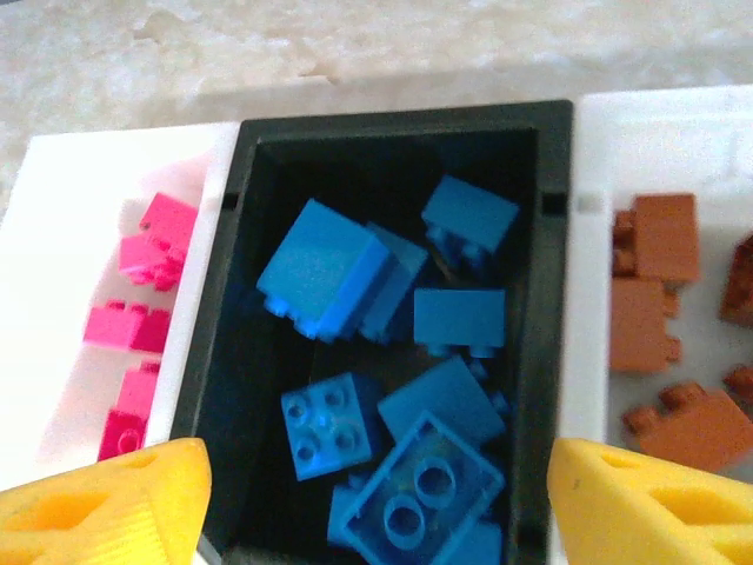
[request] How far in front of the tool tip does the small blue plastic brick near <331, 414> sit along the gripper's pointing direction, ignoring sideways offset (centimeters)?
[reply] 6.9 centimeters.
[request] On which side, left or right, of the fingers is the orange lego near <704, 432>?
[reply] Right.
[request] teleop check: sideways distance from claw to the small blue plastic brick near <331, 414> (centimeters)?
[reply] 1.8 centimeters to the left.
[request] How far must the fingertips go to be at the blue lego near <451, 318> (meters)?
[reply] 0.088 meters.
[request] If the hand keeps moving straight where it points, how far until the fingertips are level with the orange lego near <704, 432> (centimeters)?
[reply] 4.1 centimeters.
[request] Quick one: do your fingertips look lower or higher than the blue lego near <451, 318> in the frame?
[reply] Lower.
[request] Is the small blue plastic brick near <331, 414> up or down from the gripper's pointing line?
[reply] Down.
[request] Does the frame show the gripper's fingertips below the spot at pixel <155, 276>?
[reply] Yes.
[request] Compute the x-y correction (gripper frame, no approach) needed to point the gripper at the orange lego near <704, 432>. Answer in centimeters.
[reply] 10.3 centimeters to the right, then 3.2 centimeters down.
